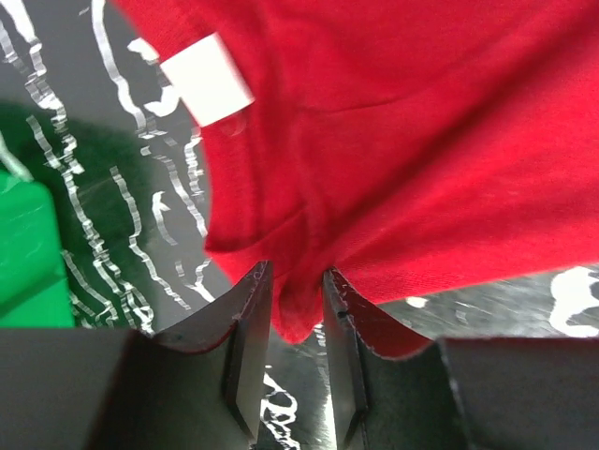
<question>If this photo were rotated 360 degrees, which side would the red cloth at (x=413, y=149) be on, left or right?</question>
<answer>Right</answer>
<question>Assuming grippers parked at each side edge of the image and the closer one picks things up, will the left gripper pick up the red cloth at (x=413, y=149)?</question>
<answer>No</answer>
